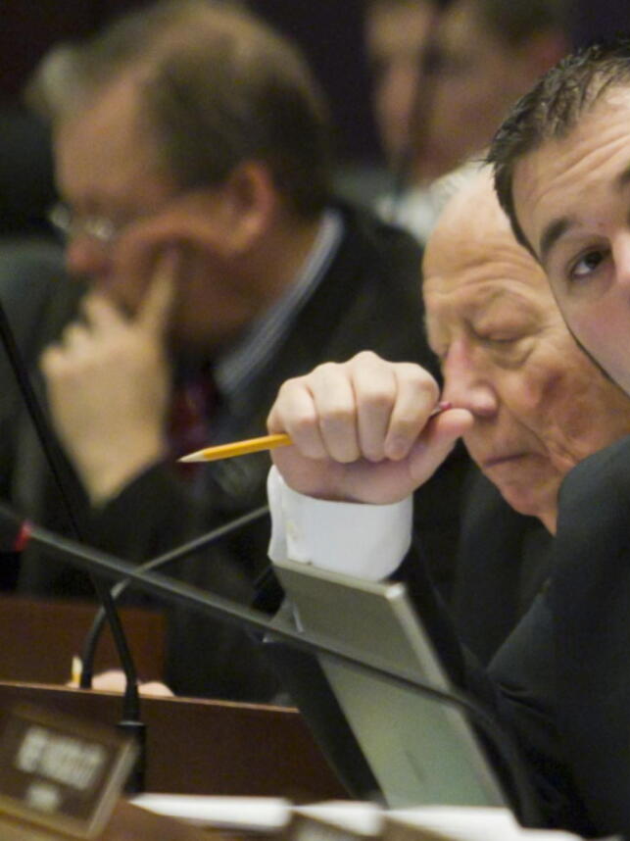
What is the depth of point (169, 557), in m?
7.024
